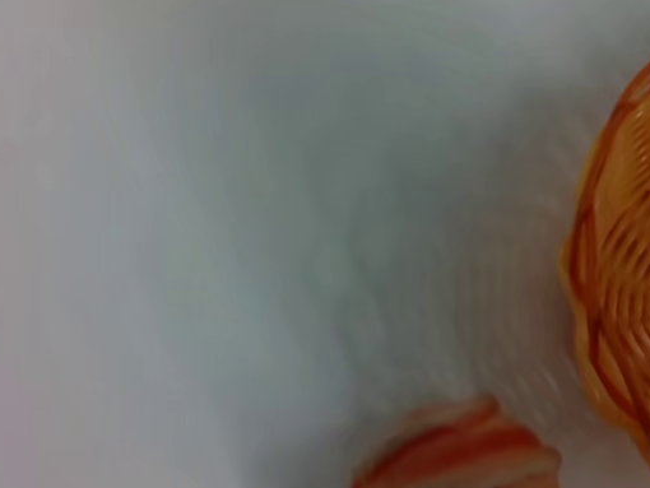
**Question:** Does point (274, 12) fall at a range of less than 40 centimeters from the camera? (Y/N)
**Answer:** Y

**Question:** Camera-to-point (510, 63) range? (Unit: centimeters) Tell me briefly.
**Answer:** About 26.8 centimeters from the camera.

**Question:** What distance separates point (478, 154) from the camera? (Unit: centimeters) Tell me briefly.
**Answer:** About 25.1 centimeters from the camera.

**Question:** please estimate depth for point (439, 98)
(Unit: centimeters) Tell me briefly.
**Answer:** I'd estimate 25.4 centimeters.

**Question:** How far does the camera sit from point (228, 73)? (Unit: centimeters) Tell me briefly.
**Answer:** The camera is 23.5 centimeters from point (228, 73).

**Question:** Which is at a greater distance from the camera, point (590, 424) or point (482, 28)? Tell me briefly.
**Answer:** Point (482, 28) is farther.

